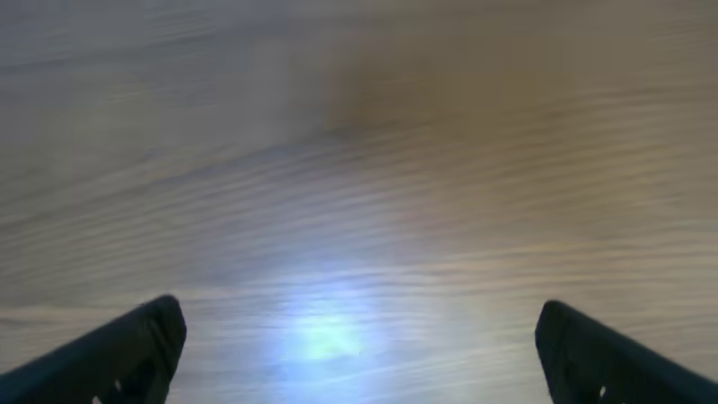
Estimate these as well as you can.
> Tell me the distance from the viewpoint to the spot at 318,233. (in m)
About 0.314 m.
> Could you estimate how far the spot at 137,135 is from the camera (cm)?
About 31.8 cm.
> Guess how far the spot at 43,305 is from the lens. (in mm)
About 316 mm.
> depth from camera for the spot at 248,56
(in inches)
About 12.5 in.
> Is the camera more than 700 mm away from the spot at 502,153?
Nope.
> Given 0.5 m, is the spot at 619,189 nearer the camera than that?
Yep.
